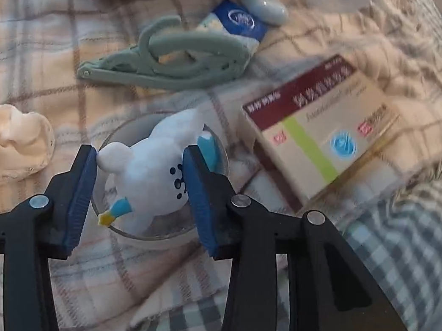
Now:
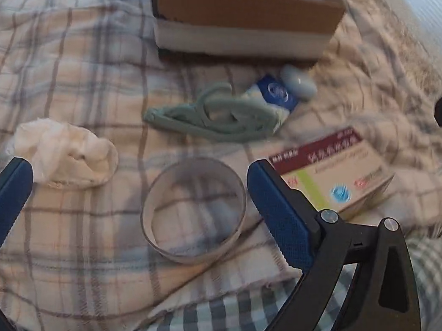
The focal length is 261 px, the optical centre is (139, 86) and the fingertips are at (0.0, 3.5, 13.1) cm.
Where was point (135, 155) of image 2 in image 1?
[75, 125]
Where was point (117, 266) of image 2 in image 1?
[81, 268]
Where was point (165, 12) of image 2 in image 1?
out of view
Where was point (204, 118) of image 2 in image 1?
[152, 63]
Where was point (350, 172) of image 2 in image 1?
[349, 114]
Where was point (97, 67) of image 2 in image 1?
[16, 25]
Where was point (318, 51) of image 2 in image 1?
out of view
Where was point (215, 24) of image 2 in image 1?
out of view
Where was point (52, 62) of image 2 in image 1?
out of view
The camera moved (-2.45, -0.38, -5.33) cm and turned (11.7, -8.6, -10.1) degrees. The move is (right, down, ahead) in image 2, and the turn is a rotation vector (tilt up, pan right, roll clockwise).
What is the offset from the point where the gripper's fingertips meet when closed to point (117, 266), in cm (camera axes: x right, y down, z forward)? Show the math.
Match in image 1: (81, 268)
Lens distortion: large, but it mostly cancels out here
With the camera's turn undone = (81, 268) rotated by (-11.7, 8.6, 10.1) degrees = (74, 340)
Parallax in y = 340 - 266 = 74 px
Pixels from centre = 340 - 86 = 254 px
Depth = (focal length * move down - pixels from centre * move ahead) / parallax = (261 * (-0.38) - 254 * (-5.33)) / 74 = (-99.18 - (-1353.82)) / 74 = 1254.64 / 74 = 17.0 cm
Right of the camera: about -1.7 cm
Down from the camera: about 14.2 cm
From the fingertips = (right, down, depth) - fingertips = (-1.7, 14.2, 17.0) - (0.0, 3.5, 13.1) = (-1.7, 10.7, 3.9) cm
Between the fingers? no
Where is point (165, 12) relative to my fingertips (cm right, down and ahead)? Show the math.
Match in image 1: out of view, so can't triangulate
Estimated depth: about 25.5 cm
Right of the camera: about 2.7 cm
Down from the camera: about -7.5 cm
From the fingertips = (right, down, depth) - fingertips = (2.7, -7.5, 25.5) - (0.0, 3.5, 13.1) = (2.7, -11.0, 12.4) cm
Between the fingers? no
